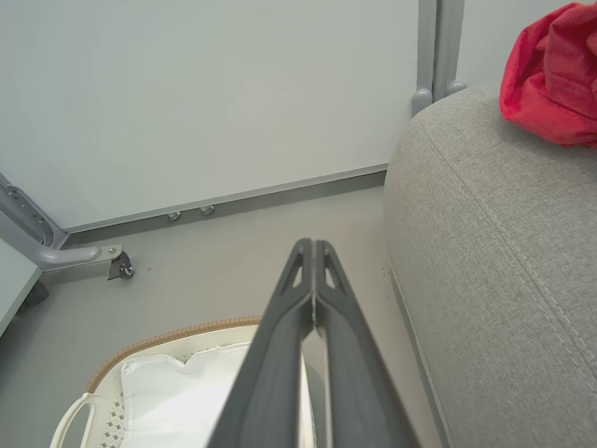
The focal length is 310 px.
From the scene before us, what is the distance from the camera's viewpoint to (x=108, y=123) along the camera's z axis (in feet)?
2.057

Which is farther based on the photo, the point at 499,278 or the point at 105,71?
the point at 105,71

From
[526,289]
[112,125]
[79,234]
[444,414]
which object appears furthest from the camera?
[79,234]

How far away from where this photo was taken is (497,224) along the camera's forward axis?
0.222 m

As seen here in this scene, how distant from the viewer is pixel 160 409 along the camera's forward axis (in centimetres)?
44.2

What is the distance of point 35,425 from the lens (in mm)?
536

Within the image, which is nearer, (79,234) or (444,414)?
(444,414)

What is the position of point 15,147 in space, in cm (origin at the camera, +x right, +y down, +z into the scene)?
(-62.2, -16.8, 65.4)

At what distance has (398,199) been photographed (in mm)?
362

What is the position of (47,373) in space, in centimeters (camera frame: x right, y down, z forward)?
(-51.4, 30.6, 61.1)

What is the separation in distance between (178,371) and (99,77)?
0.543 meters

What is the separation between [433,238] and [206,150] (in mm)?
547

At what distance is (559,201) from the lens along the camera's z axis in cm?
20.2

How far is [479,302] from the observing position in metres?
0.216

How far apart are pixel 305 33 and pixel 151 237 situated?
0.643 meters

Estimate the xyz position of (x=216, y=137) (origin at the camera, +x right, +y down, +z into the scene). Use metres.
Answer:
(-0.176, -0.186, 0.659)

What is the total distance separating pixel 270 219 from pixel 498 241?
61.0cm

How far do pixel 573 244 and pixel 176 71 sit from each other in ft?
2.051

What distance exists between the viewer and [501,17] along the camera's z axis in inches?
20.40

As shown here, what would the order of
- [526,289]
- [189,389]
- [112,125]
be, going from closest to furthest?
1. [526,289]
2. [189,389]
3. [112,125]

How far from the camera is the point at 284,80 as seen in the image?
58.3cm

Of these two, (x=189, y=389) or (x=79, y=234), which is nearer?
(x=189, y=389)

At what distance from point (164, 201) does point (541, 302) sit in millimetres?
774
